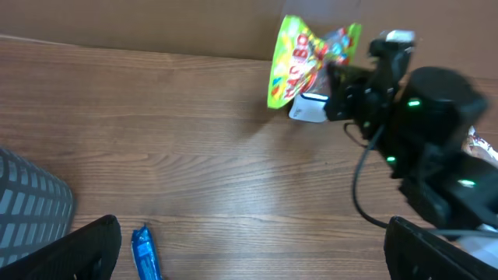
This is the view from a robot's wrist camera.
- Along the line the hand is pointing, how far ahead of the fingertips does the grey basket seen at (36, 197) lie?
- 193 millimeters
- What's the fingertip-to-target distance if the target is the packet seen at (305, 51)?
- 370 millimeters
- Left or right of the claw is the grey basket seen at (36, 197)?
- left
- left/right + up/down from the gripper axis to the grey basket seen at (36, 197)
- left by 284 millimeters; down by 142 millimeters
